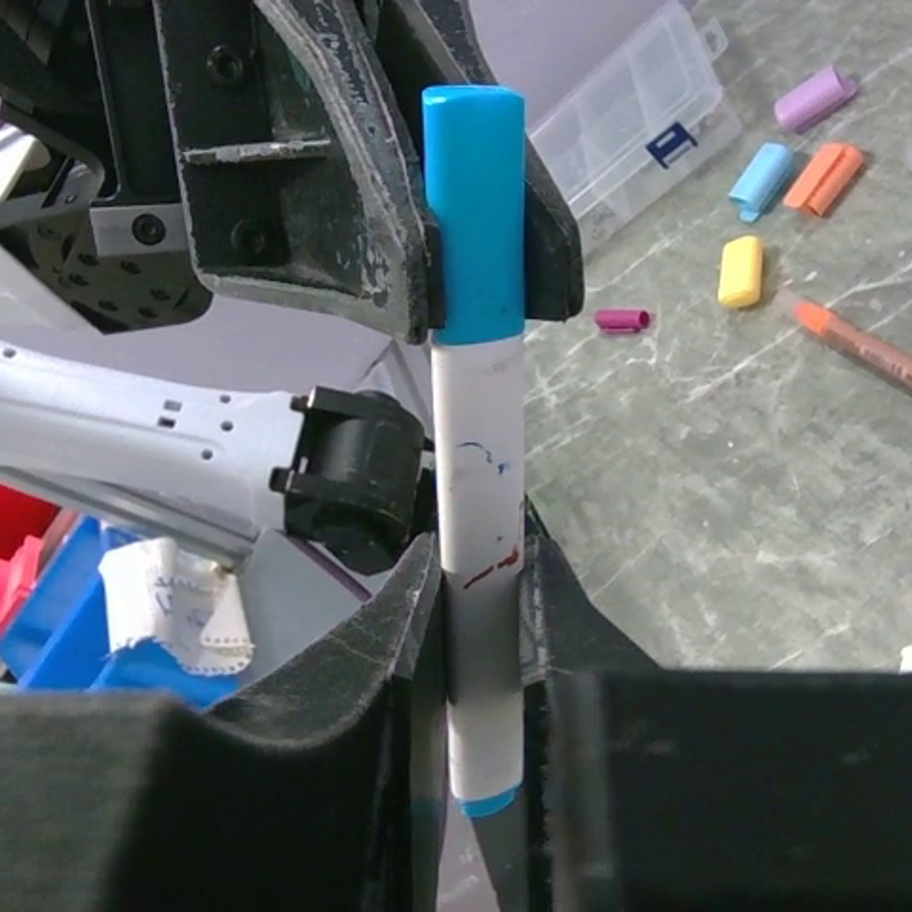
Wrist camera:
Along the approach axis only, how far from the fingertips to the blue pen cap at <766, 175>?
35.2 centimetres more.
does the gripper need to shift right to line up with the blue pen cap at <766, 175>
Yes
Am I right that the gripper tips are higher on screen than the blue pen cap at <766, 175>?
No.
